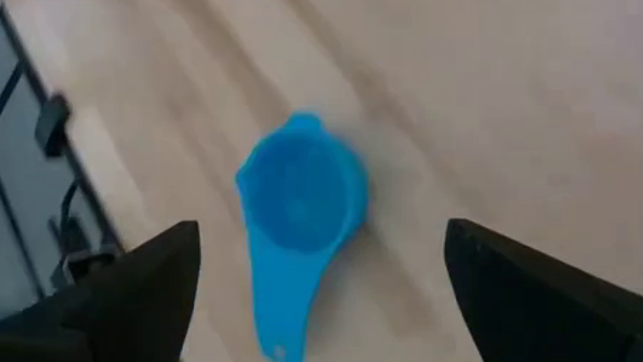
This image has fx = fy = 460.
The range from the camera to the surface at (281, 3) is 26.3 cm.
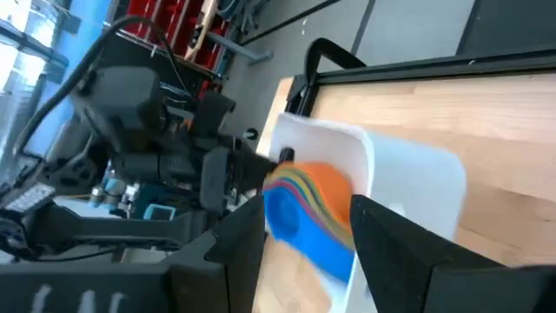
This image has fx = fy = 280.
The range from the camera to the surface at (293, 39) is 271.5 cm.
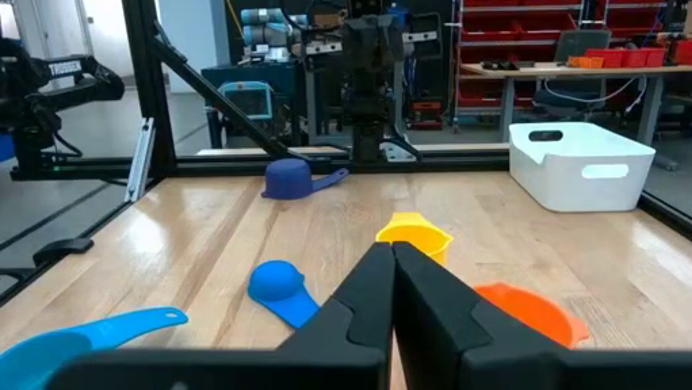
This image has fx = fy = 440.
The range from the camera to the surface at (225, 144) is 289.9 cm.
